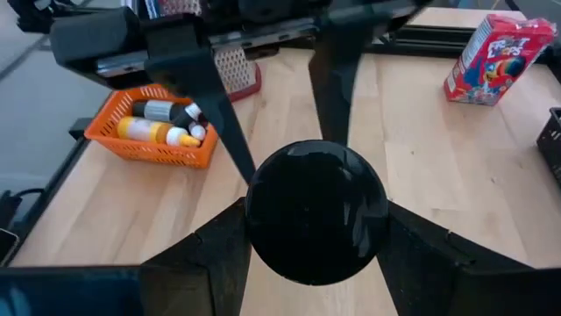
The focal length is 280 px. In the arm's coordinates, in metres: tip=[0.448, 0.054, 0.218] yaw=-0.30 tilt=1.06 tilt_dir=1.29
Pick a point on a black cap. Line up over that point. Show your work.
Black cap: pixel (316, 213)
Where the gripper would land: (309, 207)
Offset right in the image ≈ 0.001 m
Offset up in the image ≈ -0.012 m
Image right, in the arm's axes = (cos(yaw), sin(yaw)) = (cos(-0.30), sin(-0.30)) = (0.955, -0.296)
Image up, in the arm's axes = (-sin(yaw), cos(yaw)) = (0.296, 0.955)
Move = offset right × image right + offset up × image up = 0.001 × (0.955, -0.296) + (-0.012) × (0.296, 0.955) = (-0.003, -0.012) m
New position = tip + move = (0.448, 0.054) + (-0.003, -0.012) = (0.445, 0.042) m
Distance to move = √((-0.003)² + (-0.012)²) = 0.012 m
Lined up before moving (within 0.02 m)? 0.012 < 0.02, so yes
